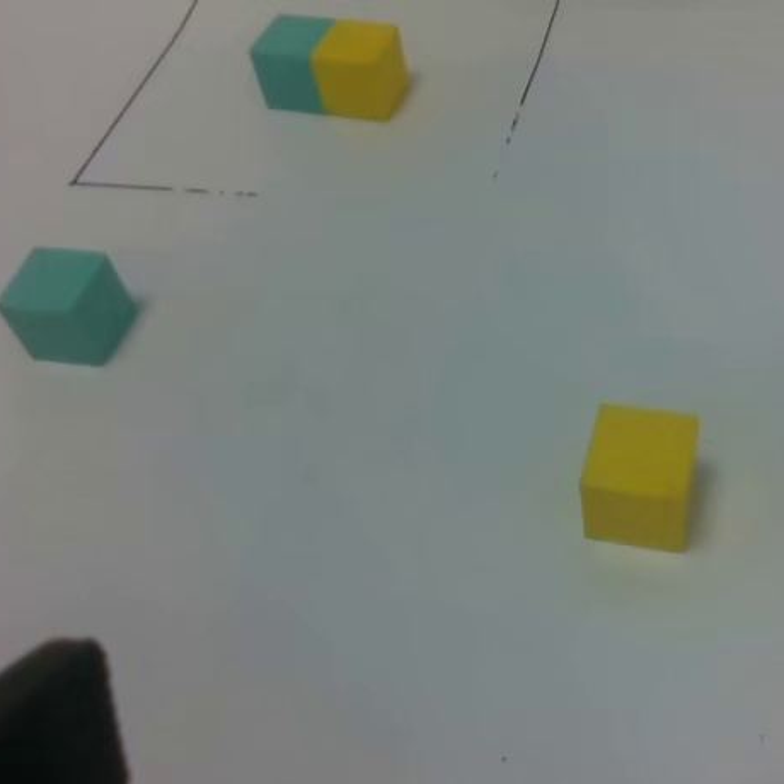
Input: In OpenGL-style texture coordinates with v = 0 at the bottom of the image, which has the smaller v, the teal cube at (x=65, y=302) or the yellow cube at (x=641, y=459)? Answer in JSON.
Output: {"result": "the yellow cube"}
Input: I want to add a text label beside the teal cube at (x=65, y=302) on its side facing the gripper. Should it go to the left or right of the teal cube at (x=65, y=302)? Answer in JSON.
Output: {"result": "right"}
Input: To pass between the yellow cube at (x=641, y=459) and the teal cube at (x=65, y=302) without going around either, which side of the yellow cube at (x=641, y=459) should the fingers skim past, right or left? Answer in JSON.
Output: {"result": "left"}
Input: Taking image rows numbered from the bottom, is the row of the yellow cube at (x=641, y=459) minus the row of the teal cube at (x=65, y=302) negative or positive? Answer in JSON.
Output: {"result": "negative"}
